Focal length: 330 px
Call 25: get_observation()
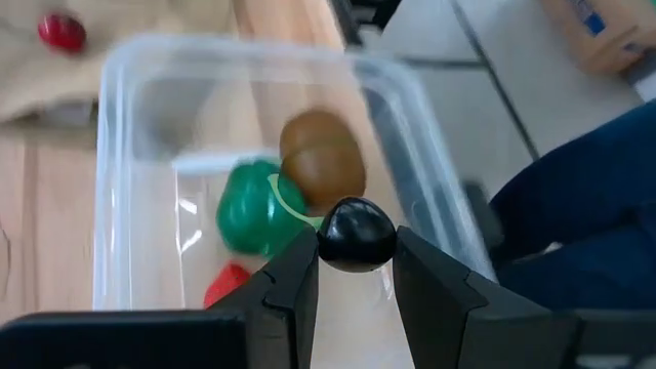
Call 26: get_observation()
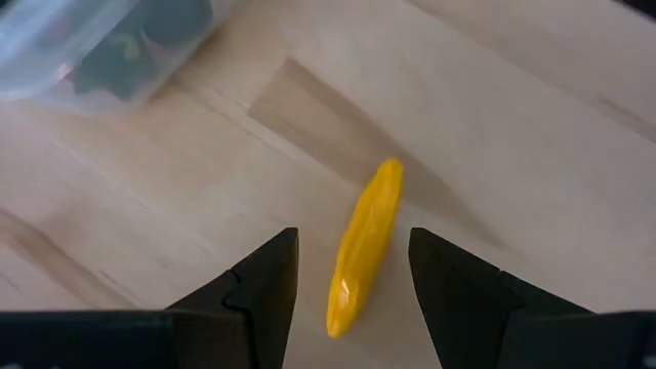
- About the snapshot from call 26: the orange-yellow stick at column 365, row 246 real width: 0.017 m
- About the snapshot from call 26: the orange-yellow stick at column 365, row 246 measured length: 0.068 m
